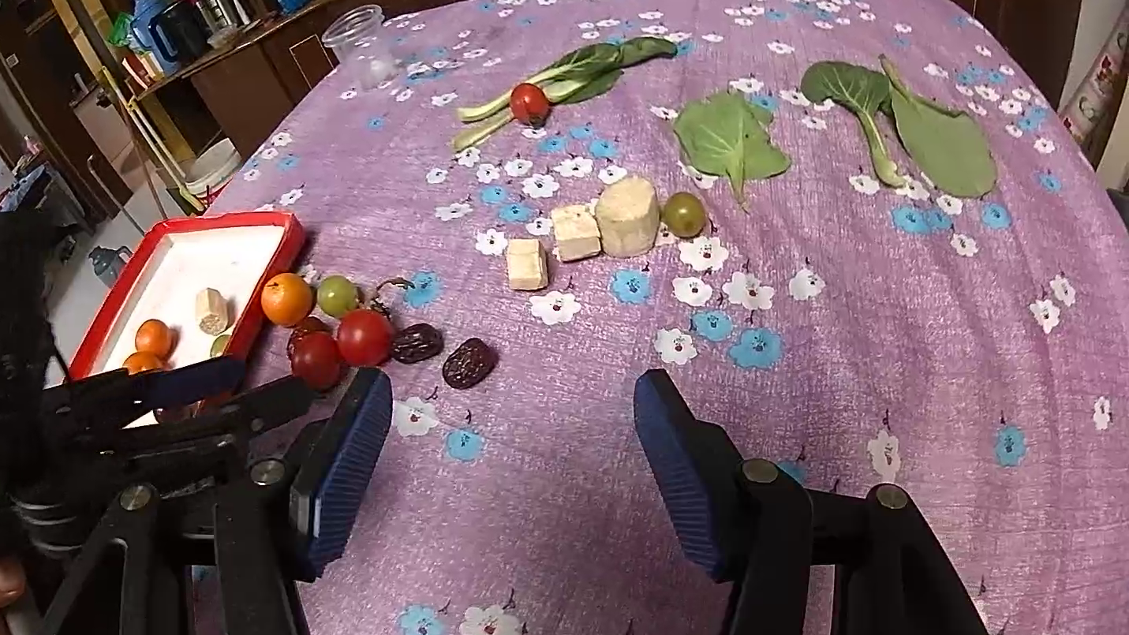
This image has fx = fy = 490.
Which way, left or right, should the green fruit near (x=684, y=215) be dragged across the image to reach the orange near (x=285, y=297)?
A: left
B: right
-> A
What 3D move in camera directions (left/right, up/down, forward/back) takes the pale chunk near (x=626, y=211) to the position of the green fruit near (x=684, y=215)?
A: right by 3.3 centimeters, down by 0.1 centimeters and forward by 0.1 centimeters
B: left by 3.3 centimeters, down by 0.1 centimeters and forward by 0.1 centimeters
-> A
Does the pale chunk near (x=626, y=211) have a width larger than 5 centimeters?
A: Yes
B: No
-> B
